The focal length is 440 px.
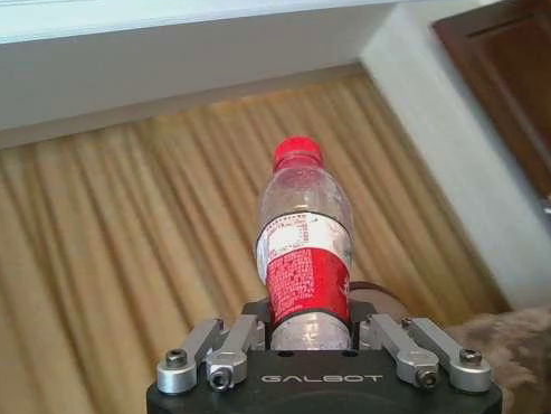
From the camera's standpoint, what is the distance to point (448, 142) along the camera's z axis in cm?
236.1

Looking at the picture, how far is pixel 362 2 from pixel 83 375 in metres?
2.181

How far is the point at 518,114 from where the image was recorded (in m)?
2.103

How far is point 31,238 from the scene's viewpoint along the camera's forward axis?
2.002m

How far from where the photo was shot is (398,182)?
297.6 cm

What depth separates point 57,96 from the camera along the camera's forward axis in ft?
6.104

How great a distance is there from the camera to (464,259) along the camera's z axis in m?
2.918

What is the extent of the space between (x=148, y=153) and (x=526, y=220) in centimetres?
196.1

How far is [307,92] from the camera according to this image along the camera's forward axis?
3.018m

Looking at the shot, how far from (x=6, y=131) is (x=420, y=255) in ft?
7.810

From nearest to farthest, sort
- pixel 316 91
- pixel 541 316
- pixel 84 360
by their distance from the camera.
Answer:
1. pixel 541 316
2. pixel 84 360
3. pixel 316 91

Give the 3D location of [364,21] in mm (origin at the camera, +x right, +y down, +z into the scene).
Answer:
(490, -1013, 2402)

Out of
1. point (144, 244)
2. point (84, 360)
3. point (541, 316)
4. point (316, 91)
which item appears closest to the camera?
point (541, 316)

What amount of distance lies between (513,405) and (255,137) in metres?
1.972

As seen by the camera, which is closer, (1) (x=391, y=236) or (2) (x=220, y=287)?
(2) (x=220, y=287)

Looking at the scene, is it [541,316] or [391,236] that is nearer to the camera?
[541,316]

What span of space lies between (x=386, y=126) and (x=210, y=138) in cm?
129.4

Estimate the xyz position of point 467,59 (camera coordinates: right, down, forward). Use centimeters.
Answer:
(95.2, -72.8, 215.4)

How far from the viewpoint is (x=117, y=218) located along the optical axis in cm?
218.4

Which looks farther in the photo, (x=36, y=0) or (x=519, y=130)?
(x=519, y=130)

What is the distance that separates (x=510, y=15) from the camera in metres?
2.311

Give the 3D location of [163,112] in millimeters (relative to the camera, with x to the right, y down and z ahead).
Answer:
(-629, -533, 2502)

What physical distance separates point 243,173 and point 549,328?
172.5 cm
